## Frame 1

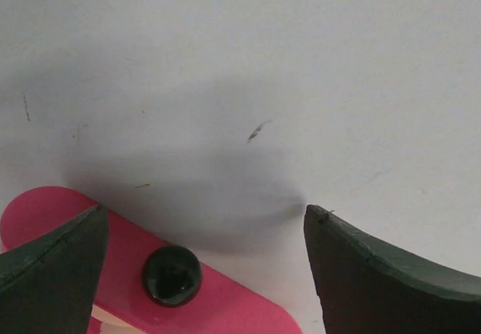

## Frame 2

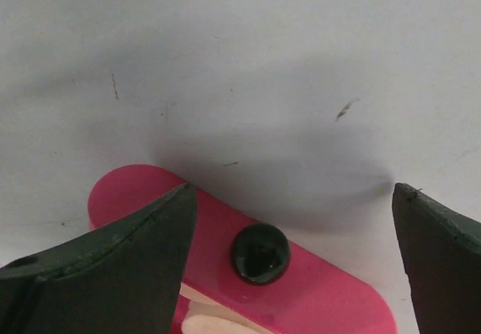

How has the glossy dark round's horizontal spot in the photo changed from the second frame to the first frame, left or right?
left

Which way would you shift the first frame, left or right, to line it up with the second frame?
right

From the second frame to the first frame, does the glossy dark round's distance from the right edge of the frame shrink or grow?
grow

